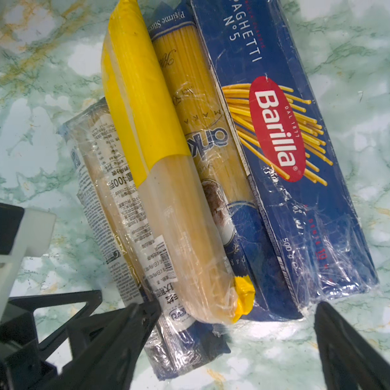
[INFO] the Barilla box located at [287, 141] L-R distance from jaws: right by 47 mm
[INFO] the yellow-topped bag located at [144, 111] from fingertips, gripper axes: left by 63 mm, up by 62 mm, forward by 117 mm
[INFO] gripper lateral delta to the blue-ended bag located at [202, 111]: left by 20 mm
